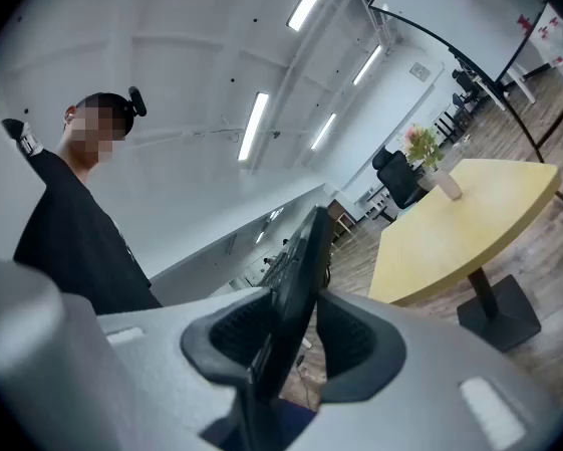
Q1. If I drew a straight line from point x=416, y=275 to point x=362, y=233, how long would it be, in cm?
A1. 430.1cm.

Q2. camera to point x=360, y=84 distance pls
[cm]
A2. 321.3cm.

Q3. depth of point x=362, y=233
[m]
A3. 4.115m.

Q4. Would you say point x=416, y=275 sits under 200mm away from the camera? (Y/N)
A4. N.

